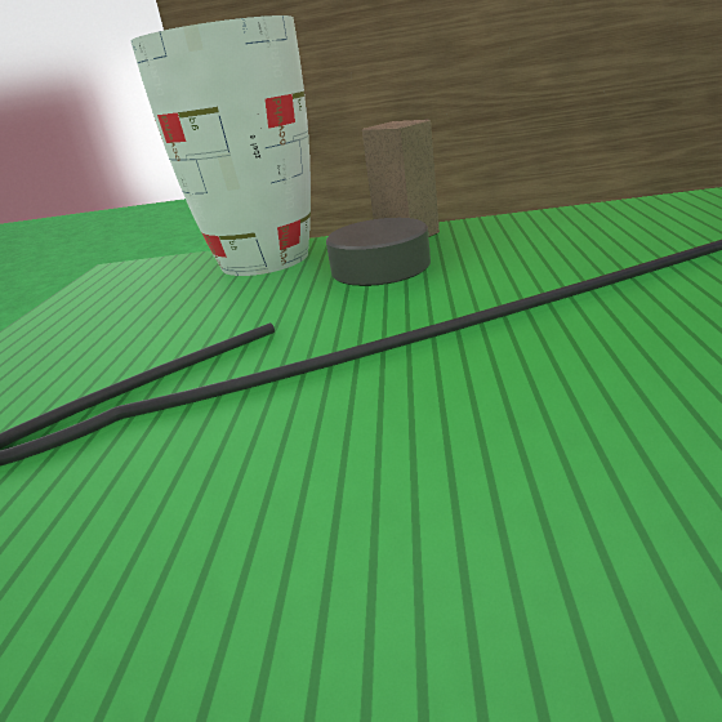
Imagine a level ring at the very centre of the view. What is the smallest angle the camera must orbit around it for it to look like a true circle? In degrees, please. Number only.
63

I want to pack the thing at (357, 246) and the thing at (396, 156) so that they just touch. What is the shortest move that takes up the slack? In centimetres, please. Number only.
1.5

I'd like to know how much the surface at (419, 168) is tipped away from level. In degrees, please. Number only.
90

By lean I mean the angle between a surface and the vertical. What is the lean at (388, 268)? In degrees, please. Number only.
0

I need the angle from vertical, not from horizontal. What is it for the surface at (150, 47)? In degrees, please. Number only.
1

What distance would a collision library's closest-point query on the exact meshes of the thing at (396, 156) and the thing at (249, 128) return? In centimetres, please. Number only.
3.4

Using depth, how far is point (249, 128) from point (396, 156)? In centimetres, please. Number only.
9.3

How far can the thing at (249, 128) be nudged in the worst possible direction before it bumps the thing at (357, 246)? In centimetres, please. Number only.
2.8

